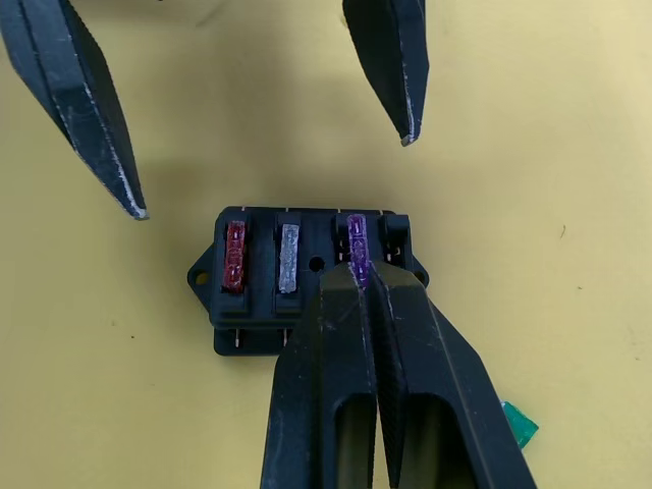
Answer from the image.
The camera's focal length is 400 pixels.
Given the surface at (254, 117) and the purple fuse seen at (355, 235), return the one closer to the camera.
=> Pretty sure it's the purple fuse seen at (355, 235).
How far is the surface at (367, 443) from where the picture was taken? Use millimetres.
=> I'd say 61mm.
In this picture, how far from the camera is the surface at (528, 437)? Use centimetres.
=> I'd say 13.0cm.
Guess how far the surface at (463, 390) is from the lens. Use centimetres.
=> Roughly 6.1cm.
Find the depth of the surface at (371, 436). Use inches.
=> Depth: 2.4in.
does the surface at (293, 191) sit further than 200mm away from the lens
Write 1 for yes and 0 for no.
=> 0
